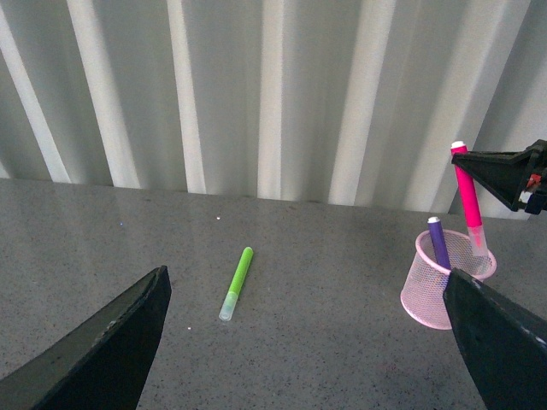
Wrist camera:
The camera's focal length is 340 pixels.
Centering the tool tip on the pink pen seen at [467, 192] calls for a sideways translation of 19.2 cm right.
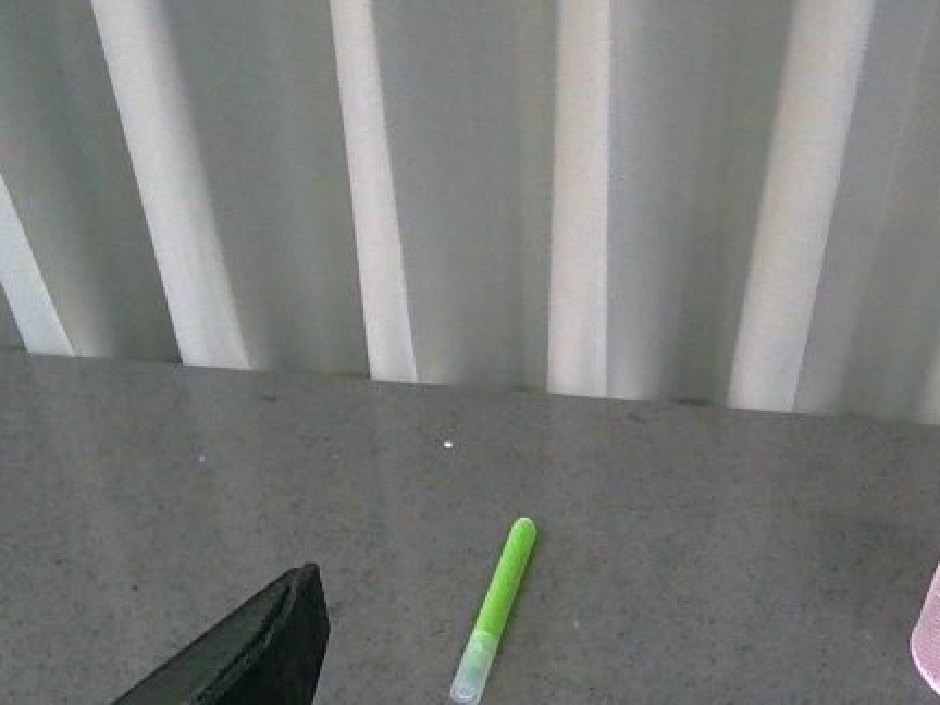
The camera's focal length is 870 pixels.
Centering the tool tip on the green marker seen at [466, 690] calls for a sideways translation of 6.9 cm left.
